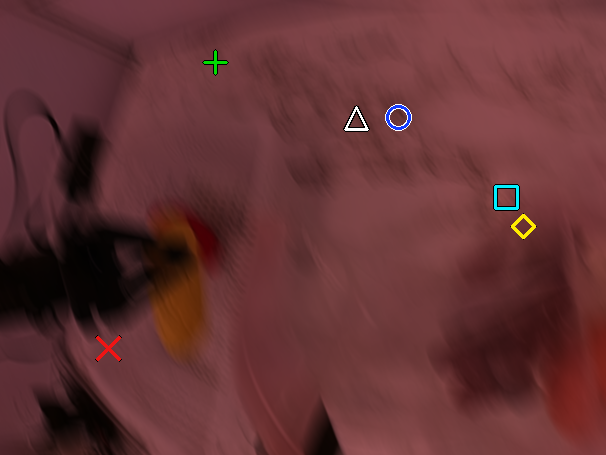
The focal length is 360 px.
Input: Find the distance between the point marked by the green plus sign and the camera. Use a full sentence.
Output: Seen from the camera, the point marked by the green plus sign lies at a depth of 51.9 cm.
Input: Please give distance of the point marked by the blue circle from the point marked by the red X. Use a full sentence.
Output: The point marked by the blue circle and the point marked by the red X are 46.7 cm apart.
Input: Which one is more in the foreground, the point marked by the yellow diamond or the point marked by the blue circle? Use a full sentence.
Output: Comparing how far the point marked by the yellow diamond and the point marked by the blue circle are from the camera, the nearer is the point marked by the yellow diamond.
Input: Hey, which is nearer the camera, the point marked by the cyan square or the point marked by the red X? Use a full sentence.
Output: Of the two, the point marked by the cyan square and the point marked by the red X, the one nearest the camera is the point marked by the cyan square.
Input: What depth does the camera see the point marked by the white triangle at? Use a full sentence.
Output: The depth at the point marked by the white triangle is 37.6 cm.
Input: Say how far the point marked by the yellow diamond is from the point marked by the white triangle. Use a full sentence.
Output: The estimated distance from the point marked by the white triangle to the point marked by the yellow diamond is 20.3 cm.
